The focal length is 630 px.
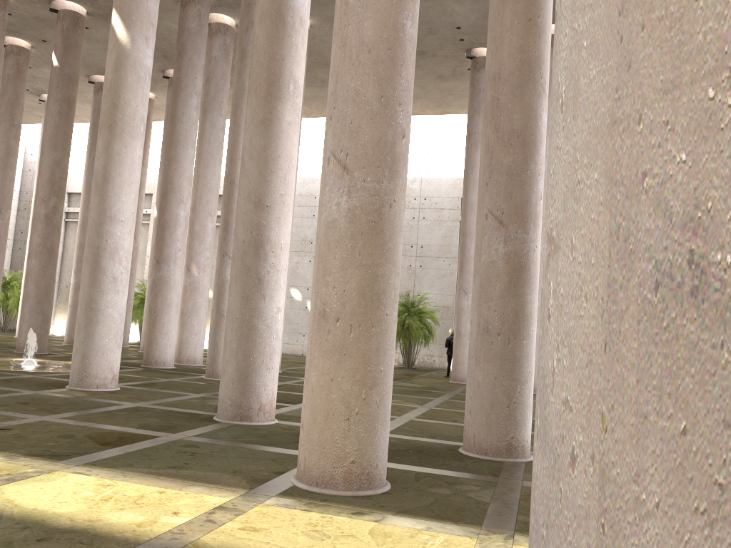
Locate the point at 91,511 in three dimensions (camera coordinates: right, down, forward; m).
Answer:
(-1.86, 1.61, 4.31)

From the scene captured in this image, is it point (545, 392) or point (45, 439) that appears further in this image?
point (45, 439)

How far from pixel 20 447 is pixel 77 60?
16.3 meters

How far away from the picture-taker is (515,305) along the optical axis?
24.3 feet

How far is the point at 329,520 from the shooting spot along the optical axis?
4.50 metres

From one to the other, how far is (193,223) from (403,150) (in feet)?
45.9

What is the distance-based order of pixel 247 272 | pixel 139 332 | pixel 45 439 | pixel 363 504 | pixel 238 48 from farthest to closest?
pixel 139 332 → pixel 238 48 → pixel 247 272 → pixel 45 439 → pixel 363 504

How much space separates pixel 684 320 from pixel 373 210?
4511mm

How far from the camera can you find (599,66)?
1216mm

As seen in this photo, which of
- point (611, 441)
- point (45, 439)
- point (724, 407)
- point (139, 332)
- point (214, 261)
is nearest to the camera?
point (724, 407)

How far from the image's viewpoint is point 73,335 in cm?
2394

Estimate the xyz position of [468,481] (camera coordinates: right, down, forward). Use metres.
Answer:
(0.98, 1.99, 6.04)

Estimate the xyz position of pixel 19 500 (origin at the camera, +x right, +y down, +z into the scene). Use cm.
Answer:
(-242, 158, 442)

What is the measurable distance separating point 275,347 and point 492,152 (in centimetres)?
389

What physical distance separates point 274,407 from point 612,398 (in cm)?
806

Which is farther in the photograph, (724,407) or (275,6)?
(275,6)

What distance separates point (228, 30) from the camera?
63.1 ft

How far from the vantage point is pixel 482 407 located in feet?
24.2

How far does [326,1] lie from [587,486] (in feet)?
61.0

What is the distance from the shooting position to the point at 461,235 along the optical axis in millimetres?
19799

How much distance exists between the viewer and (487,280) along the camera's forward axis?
7544mm

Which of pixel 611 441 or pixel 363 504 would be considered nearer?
pixel 611 441

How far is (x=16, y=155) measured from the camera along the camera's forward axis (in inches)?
865
